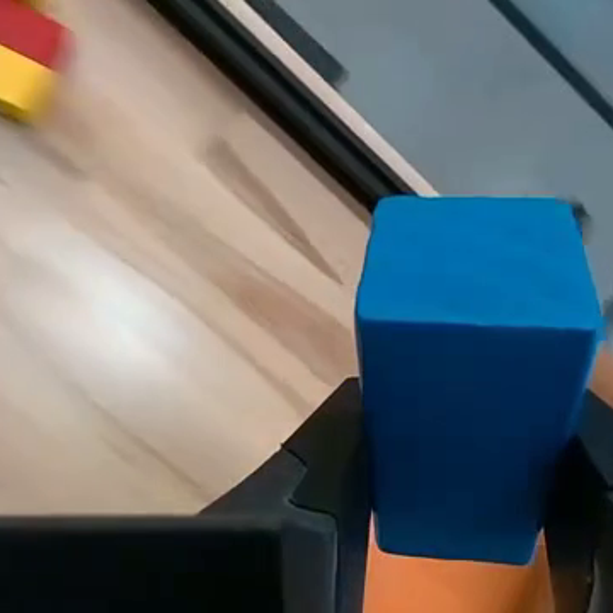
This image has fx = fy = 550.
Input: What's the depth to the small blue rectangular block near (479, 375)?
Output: 7.1 centimetres
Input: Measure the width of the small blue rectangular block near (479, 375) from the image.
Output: 2.9 centimetres
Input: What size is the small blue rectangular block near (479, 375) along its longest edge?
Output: 6.2 centimetres
